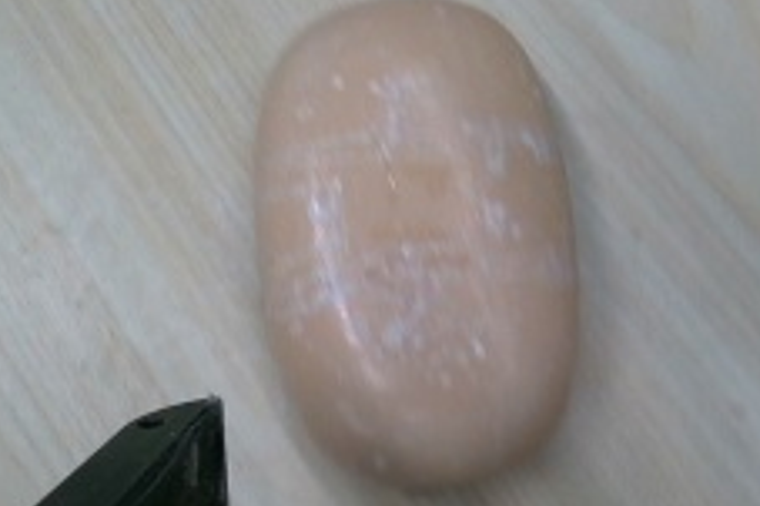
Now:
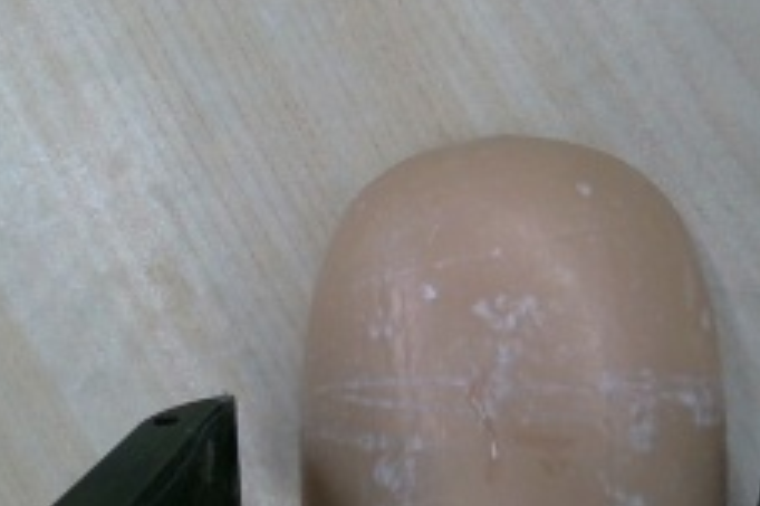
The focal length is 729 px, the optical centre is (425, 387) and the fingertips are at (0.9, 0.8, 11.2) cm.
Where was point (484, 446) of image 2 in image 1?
[385, 179]
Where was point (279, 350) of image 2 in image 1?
[238, 186]
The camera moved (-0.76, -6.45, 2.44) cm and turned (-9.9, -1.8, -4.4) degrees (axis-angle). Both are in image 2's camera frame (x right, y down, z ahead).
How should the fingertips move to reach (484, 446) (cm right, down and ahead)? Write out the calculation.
Match in image 1: (385, 179)
Lens distortion: small
Corrected for the turn = (385, 179) rotated by (9.9, 1.8, 4.4) degrees = (428, 33)
Shift in y = 33 − 446 = -413 px
Pixels from centre = 33 − 387 = -354 px
Depth = (focal length × move down − pixels from centre × move ahead) / shift = (729 × (-6.45) − (-354) × 2.44) / (-413) = (-4702.05 − (-863.76)) / (-413) = -3838.29 / (-413) = 9.3 cm
Right of the camera = (x − centre x) × depth / focal length = (484 − 425) × 9.3 / 729 = 0.8 cm
Down from the camera = (y − centre y) × depth / focal length = (446 − 387) × 9.3 / 729 = 0.8 cm
From the fingertips = (right, down, depth) − fingertips = (0.8, 0.8, 9.3) − (0.9, 0.8, 11.2) = (-0.1, 0.0, -1.9) cm
Between the fingers? yes
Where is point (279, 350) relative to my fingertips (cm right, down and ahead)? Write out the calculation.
Match in image 1: (238, 186)
Lens distortion: small
Corrected for the turn = (238, 186) rotated by (9.9, 1.8, 4.4) degrees = (272, 30)
Shift in y = 30 − 350 = -320 px
Pixels from centre = 30 − 387 = -357 px
Depth = (focal length × move down − pixels from centre × move ahead) / shift = (729 × (-6.45) − (-357) × 2.44) / (-320) = (-4702.05 − (-871.08)) / (-320) = -3830.97 / (-320) = 12.0 cm
Right of the camera = (x − centre x) × depth / focal length = (279 − 425) × 12.0 / 729 = -2.4 cm
Down from the camera = (y − centre y) × depth / focal length = (350 − 387) × 12.0 / 729 = -0.6 cm
From the fingertips = (right, down, depth) − fingertips = (-2.4, -0.6, 12.0) − (0.9, 0.8, 11.2) = (-3.3, -1.4, 0.8) cm
Between the fingers? maybe
